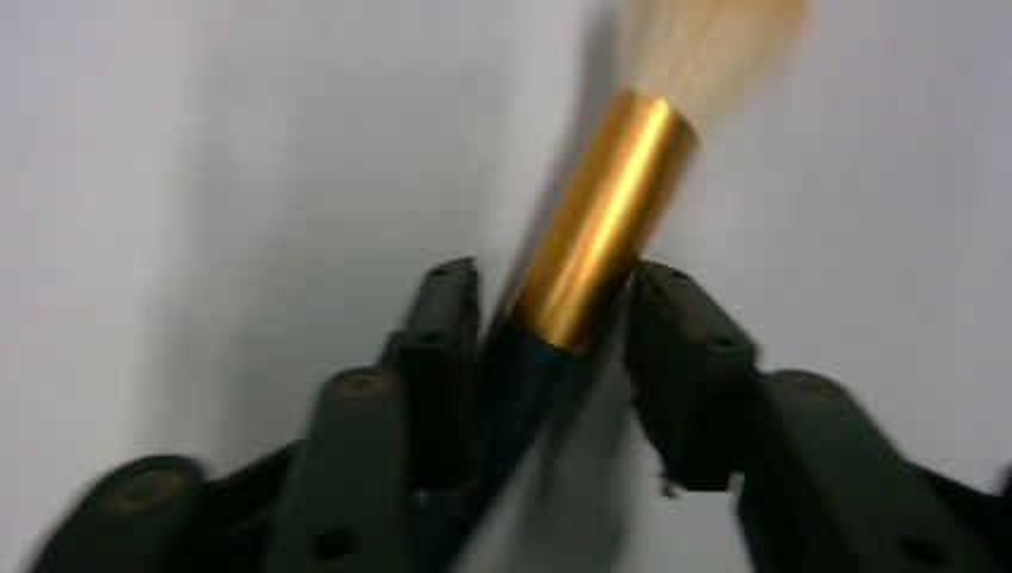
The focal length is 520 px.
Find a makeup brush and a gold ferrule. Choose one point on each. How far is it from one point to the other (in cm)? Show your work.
Makeup brush: pixel (700, 46), depth ≈ 9.8 cm
Gold ferrule: pixel (619, 192), depth ≈ 9.3 cm
Offset in the image plane ≈ 3.3 cm
Depth offset = 9.8 − 9.3 = 0.5 cm
Straight-line distance = √(offset in the image plane² + depth offset²) = √(3.3² + 0.5²) = 3.3 cm
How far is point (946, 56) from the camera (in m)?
0.116
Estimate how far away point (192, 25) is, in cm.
11.3
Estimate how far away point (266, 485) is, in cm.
6.6
